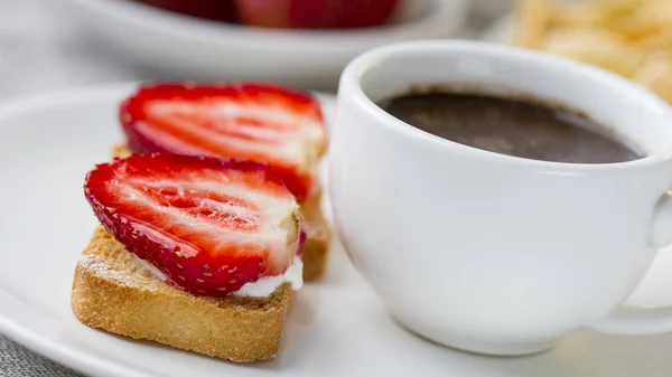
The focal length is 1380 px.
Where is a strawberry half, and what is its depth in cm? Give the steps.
Pixel: (198, 217)
Endpoints: (84, 186), (299, 244)
Size in the image = sqrt((299 - 84)^2 + (244 - 186)^2) = 223 px
Actual size: about 4.2 cm
Distance from the camera = focal length * actual size / size in the image = 1380 * 4.2 / 223 = 26.0 cm
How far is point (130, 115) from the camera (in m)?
0.301
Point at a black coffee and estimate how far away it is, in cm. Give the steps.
Pixel: (512, 128)
Endpoints: (380, 103), (642, 154)
Size in the image = sqrt((642 - 380)^2 + (154 - 103)^2) = 267 px
Actual size: about 5.6 cm
Distance from the camera = focal length * actual size / size in the image = 1380 * 5.6 / 267 = 28.9 cm
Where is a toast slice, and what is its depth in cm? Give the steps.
Pixel: (171, 308)
Endpoints: (75, 279), (279, 339)
Size in the image = sqrt((279 - 75)^2 + (339 - 279)^2) = 213 px
Actual size: about 3.9 cm
Distance from the camera = focal length * actual size / size in the image = 1380 * 3.9 / 213 = 25.3 cm
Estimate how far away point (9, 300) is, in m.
0.257
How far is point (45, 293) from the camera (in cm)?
26.5
